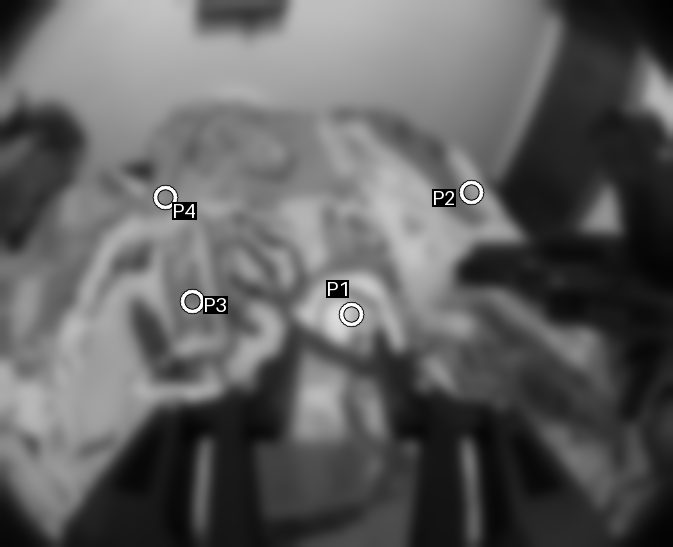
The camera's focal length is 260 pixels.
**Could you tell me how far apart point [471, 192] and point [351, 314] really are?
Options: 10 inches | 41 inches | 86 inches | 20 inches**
20 inches

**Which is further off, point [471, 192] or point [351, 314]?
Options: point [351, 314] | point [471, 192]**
point [471, 192]

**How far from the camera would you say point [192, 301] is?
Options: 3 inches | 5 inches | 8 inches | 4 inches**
8 inches

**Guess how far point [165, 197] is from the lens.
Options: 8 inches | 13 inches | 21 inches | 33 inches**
13 inches

